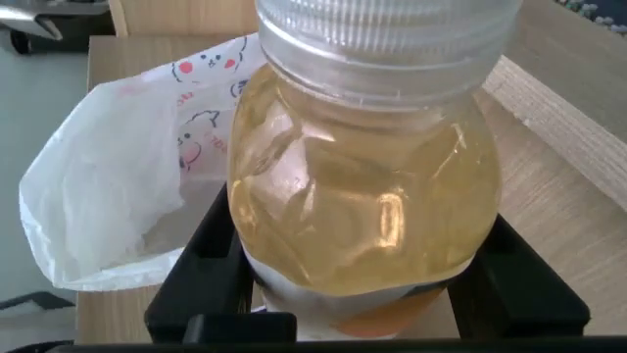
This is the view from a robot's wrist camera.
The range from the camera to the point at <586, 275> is 32cm.
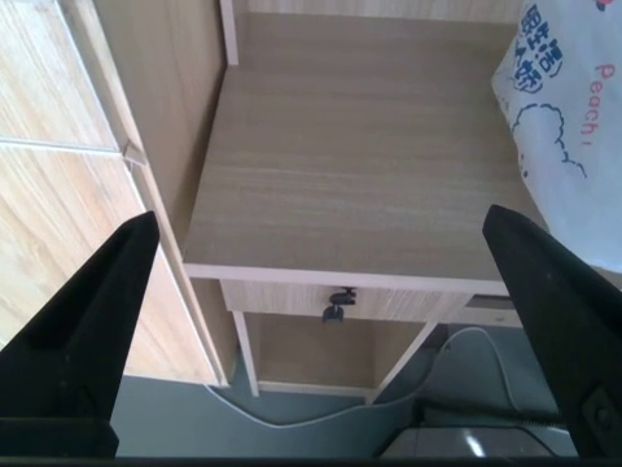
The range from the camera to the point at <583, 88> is 42cm.
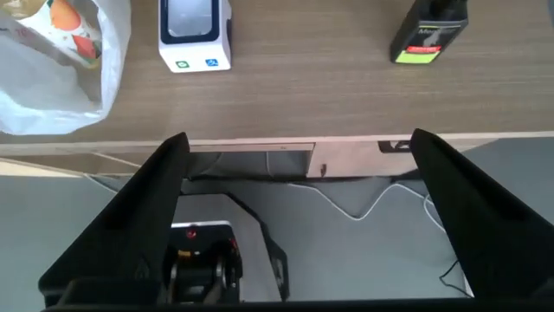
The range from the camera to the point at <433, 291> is 105cm.
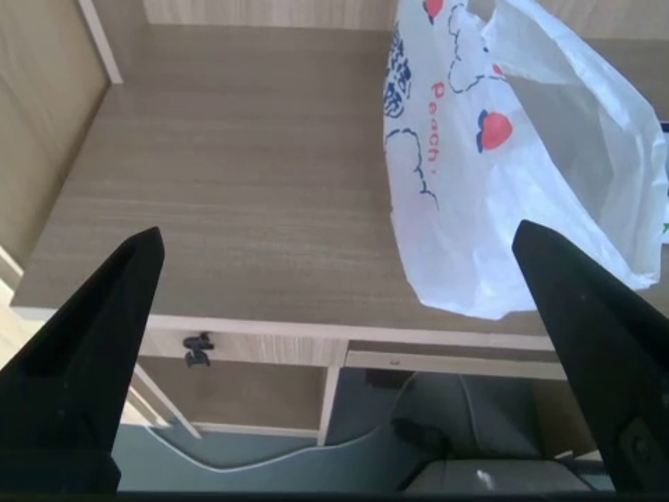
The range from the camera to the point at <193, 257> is 44cm.
